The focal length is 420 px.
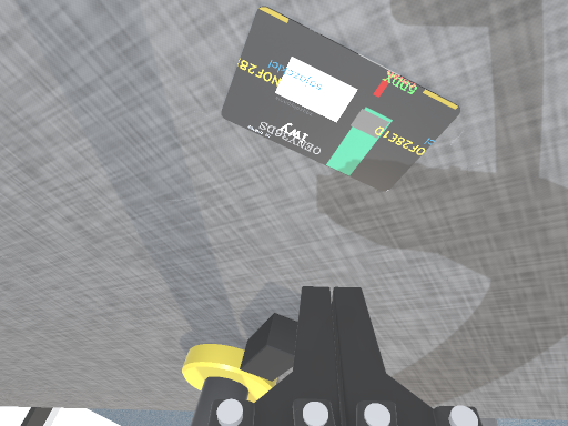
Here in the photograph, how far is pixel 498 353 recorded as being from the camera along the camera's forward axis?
0.288 m

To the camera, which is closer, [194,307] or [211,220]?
[211,220]

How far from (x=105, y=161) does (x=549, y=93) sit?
206 millimetres

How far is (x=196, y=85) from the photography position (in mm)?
177

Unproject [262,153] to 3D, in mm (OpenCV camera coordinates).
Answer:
(-10, -28, 198)

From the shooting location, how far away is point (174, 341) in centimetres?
38.9

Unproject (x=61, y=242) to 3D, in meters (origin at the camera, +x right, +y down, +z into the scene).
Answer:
(-0.159, 0.021, 0.297)

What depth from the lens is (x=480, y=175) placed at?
0.597ft

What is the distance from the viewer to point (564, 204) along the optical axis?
184mm

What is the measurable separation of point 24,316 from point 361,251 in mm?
366

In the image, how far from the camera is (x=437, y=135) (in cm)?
17.1

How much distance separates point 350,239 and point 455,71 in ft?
0.350

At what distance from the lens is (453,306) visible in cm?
25.9

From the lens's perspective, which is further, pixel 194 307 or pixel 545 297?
pixel 194 307

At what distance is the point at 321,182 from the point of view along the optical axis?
0.669ft

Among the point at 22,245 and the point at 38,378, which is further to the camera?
the point at 38,378

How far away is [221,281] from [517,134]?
0.203 meters
